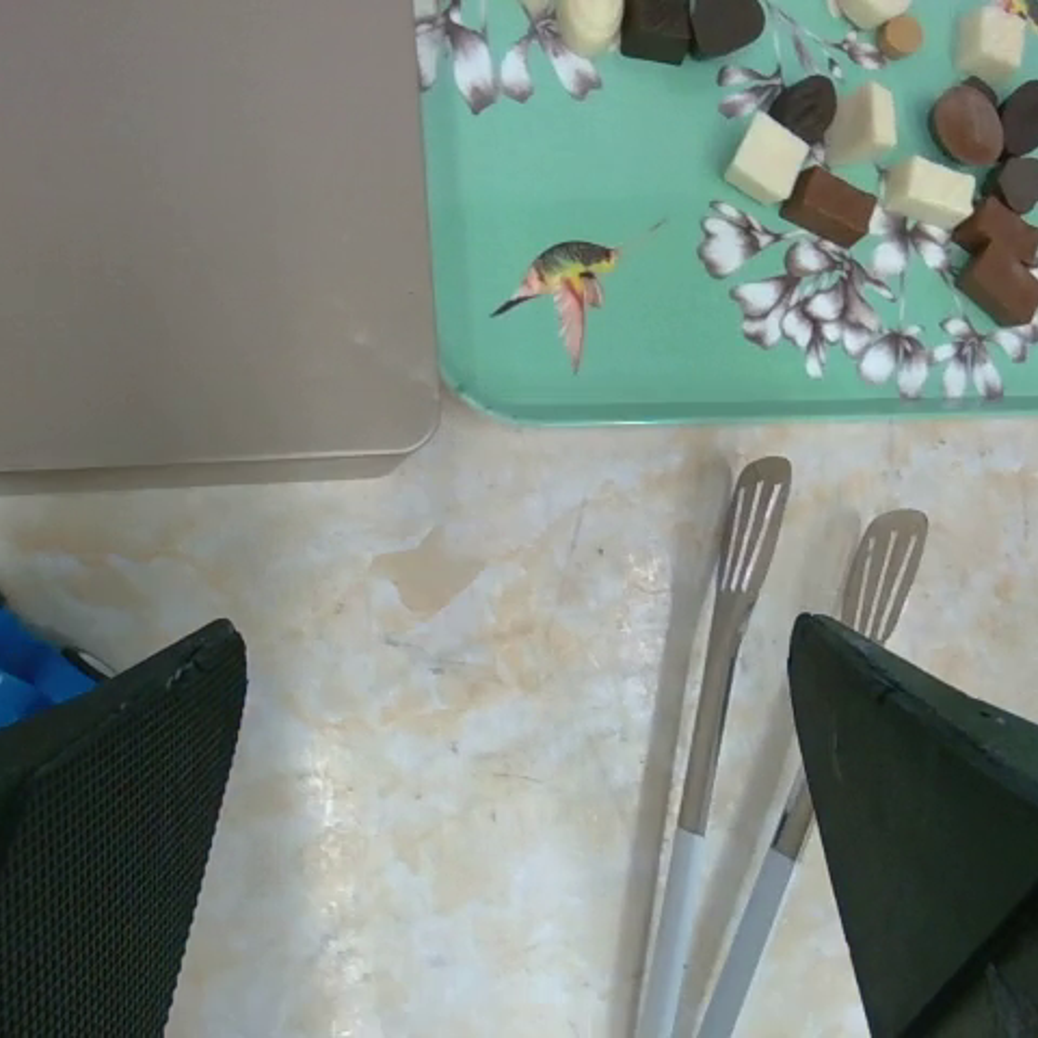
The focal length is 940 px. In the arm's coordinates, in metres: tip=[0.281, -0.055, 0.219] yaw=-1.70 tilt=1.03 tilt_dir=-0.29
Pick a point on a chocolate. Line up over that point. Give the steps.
Chocolate: pixel (829, 206)
Where the gripper would land: (376, 643)
Error right in the picture ≈ 0.178 m
Error up in the picture ≈ 0.179 m
Picture right, in the arm's axes = (cos(yaw), sin(yaw)) = (cos(-1.70), sin(-1.70)) = (-0.129, -0.992)
Picture up, in the arm's axes = (-sin(yaw), cos(yaw)) = (0.992, -0.129)
Move = error right · picture right + error up · picture up = 0.178 · (-0.129, -0.992) + 0.179 · (0.992, -0.129) = (0.155, -0.200) m
Target = tip + move = (0.281, -0.055) + (0.155, -0.200) = (0.436, -0.255) m
Length of the move = √(0.155² + (-0.200)²) = 0.253 m
Lined up before moving (within 0.02 m)? 0.253 ≥ 0.02, so no
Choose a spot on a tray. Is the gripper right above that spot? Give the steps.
Tray: pixel (760, 325)
Where the gripper would land: (376, 643)
Error right in the picture ≈ 0.154 m
Error up in the picture ≈ 0.132 m
Picture right, in the arm's axes = (cos(yaw), sin(yaw)) = (cos(-1.70), sin(-1.70)) = (-0.129, -0.992)
Picture up, in the arm's axes = (-sin(yaw), cos(yaw)) = (0.992, -0.129)
Move = error right · picture right + error up · picture up = 0.154 · (-0.129, -0.992) + 0.132 · (0.992, -0.129) = (0.111, -0.170) m
Target = tip + move = (0.281, -0.055) + (0.111, -0.170) = (0.392, -0.225) m
Length of the move = √(0.111² + (-0.170)²) = 0.203 m
Lined up (within 0.02 m)? 0.203 ≥ 0.02, so no
